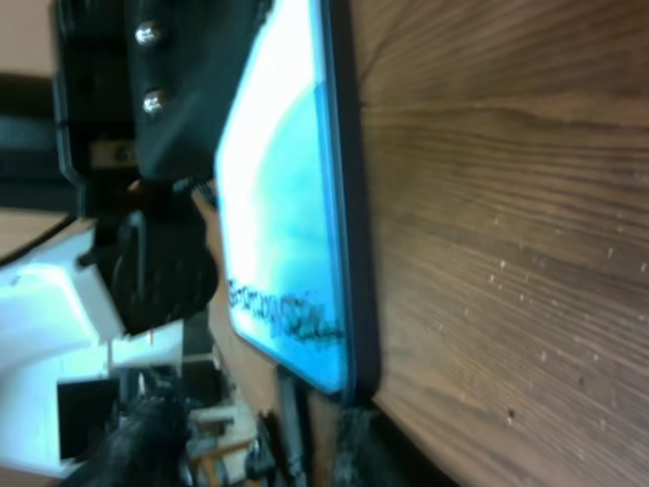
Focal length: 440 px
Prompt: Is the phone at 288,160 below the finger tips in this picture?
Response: no

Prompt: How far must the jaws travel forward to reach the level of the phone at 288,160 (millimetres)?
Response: 18

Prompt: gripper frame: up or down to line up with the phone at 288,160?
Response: up

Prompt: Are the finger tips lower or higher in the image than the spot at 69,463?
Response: higher

